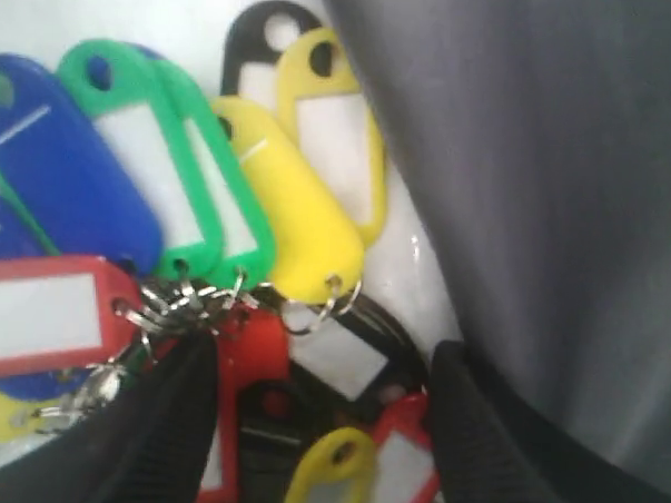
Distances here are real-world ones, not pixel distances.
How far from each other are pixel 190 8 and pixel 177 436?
0.277ft

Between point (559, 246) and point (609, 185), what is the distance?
0.054ft

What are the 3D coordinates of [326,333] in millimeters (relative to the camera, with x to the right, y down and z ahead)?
(-2, 18, 122)

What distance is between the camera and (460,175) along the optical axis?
0.107 meters

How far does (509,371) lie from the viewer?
0.114 m

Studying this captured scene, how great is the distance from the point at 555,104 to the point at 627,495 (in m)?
0.072

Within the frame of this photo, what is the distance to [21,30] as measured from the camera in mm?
112

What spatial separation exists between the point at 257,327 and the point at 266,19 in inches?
2.55

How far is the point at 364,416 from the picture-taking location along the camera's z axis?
0.126 metres

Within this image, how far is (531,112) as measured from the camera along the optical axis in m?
0.108

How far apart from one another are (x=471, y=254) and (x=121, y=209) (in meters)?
0.067

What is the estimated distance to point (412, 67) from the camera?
0.102 metres

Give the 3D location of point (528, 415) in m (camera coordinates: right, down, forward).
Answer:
(0.030, 0.026, 0.089)

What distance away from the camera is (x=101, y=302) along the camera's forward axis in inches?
3.84

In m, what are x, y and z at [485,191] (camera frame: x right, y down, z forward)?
(0.029, -0.012, 0.108)

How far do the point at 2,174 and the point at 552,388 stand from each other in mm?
114

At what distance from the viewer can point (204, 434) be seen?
4.23 inches

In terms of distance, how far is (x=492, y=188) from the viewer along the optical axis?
0.108 m
